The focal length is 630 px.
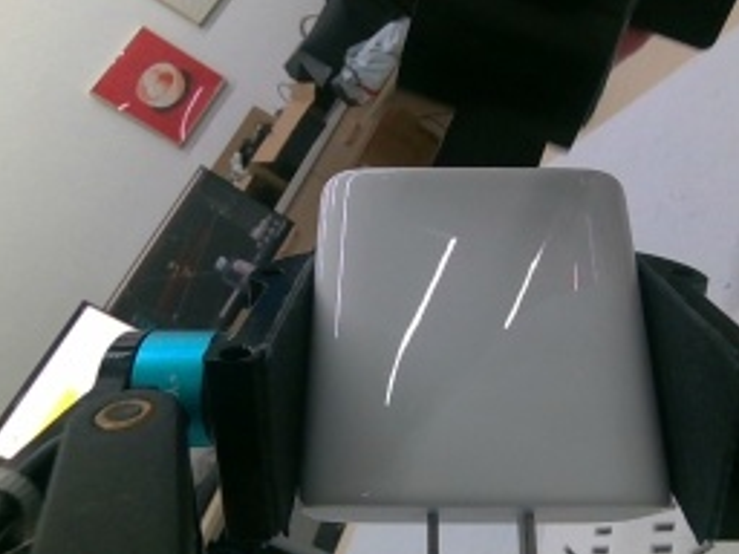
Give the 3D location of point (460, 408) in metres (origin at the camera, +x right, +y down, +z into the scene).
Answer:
(0.012, 0.017, 0.082)

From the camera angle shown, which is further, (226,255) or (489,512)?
(226,255)

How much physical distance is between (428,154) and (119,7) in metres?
1.747

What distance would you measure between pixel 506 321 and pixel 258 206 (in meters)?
1.977

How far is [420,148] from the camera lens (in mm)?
2899

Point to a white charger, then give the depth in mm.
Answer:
(477, 341), 85 mm

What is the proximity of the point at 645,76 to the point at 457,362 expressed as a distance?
1.441 feet

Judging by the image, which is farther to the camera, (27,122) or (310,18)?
(310,18)

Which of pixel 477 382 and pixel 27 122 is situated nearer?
pixel 477 382

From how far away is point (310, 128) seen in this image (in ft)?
10.771

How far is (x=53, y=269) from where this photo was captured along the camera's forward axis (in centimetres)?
291.8

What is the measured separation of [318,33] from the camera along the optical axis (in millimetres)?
3261

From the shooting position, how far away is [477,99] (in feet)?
0.509

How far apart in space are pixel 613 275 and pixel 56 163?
333.3 centimetres

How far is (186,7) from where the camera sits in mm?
3356

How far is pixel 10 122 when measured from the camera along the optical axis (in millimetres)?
3016

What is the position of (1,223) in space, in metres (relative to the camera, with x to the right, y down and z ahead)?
(-1.627, -0.235, 2.908)

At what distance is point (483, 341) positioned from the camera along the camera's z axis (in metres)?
0.085
